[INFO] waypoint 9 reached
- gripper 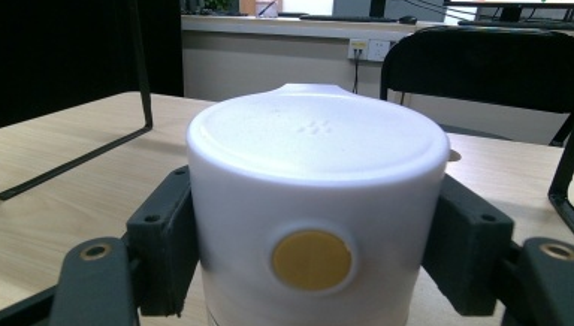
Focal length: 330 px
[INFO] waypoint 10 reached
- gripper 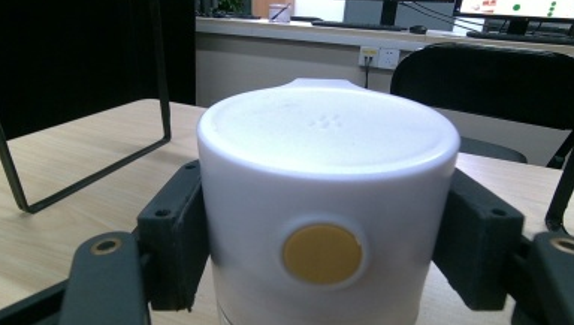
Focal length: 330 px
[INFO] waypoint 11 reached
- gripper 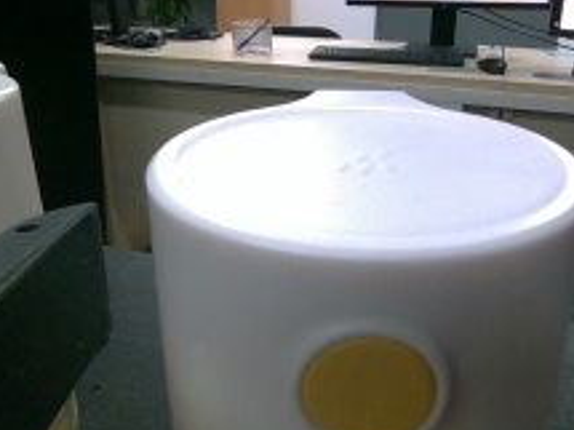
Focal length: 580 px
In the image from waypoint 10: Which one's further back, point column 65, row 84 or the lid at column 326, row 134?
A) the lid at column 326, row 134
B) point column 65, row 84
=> B) point column 65, row 84
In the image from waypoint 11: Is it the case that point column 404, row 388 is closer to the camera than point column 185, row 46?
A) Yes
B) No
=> A) Yes
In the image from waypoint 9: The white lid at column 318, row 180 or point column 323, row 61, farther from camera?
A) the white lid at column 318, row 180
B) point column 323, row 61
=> B) point column 323, row 61
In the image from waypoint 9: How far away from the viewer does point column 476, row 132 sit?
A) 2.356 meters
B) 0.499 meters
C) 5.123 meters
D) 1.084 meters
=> D) 1.084 meters
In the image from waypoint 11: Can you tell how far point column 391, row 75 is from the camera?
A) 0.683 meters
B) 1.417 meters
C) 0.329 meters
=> B) 1.417 meters
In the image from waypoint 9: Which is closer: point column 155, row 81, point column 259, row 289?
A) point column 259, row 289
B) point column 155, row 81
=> A) point column 259, row 289
